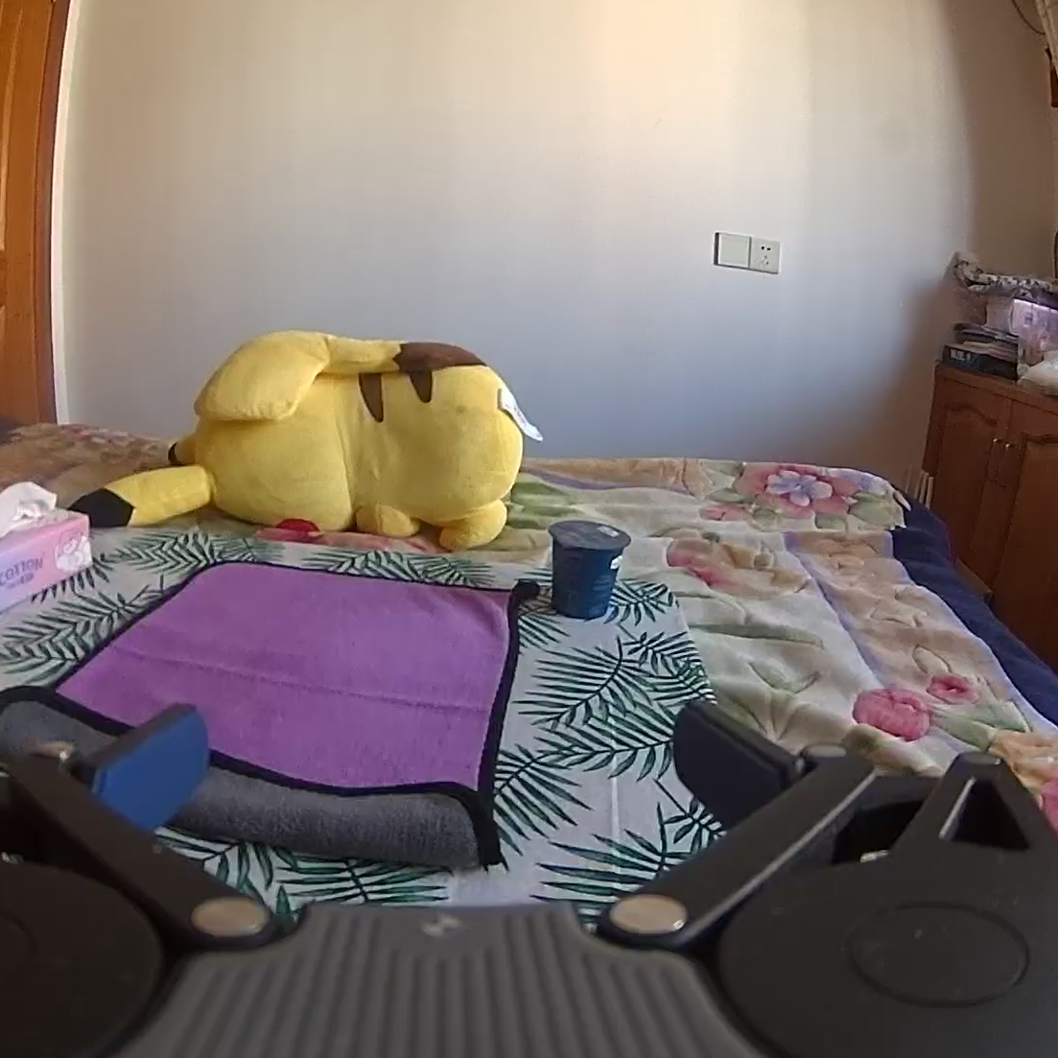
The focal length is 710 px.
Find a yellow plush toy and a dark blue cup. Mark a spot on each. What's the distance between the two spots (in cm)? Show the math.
Yellow plush toy: pixel (383, 438), depth ≈ 77.2 cm
Dark blue cup: pixel (585, 551), depth ≈ 55.4 cm
Gap across the image ≈ 21.4 cm
Depth gap = 77.2 - 55.4 = 21.8 cm
Distance = sqrt(gap across the image^2 + depth gap^2) = sqrt(21.4^2 + 21.8^2) = 30.5 cm
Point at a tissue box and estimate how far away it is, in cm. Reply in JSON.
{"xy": [20, 564], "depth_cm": 52.3}
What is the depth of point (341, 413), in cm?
78.0
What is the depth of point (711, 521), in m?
0.88
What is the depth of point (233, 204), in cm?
168.9
